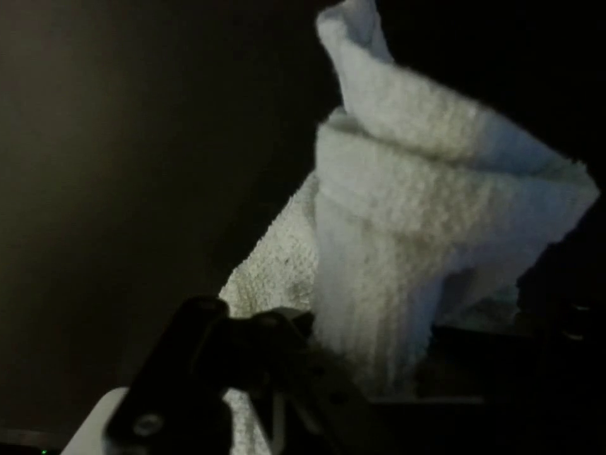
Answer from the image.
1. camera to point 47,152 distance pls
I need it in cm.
24.4 centimeters, roughly.
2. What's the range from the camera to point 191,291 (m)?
Close to 0.284 meters.
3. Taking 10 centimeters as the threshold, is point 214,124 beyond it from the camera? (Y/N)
Y
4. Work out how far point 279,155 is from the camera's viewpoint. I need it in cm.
It's roughly 23.1 centimeters from the lens.
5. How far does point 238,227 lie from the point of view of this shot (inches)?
That's 10.1 inches.
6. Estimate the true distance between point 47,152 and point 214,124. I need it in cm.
It's about 9.7 centimeters.
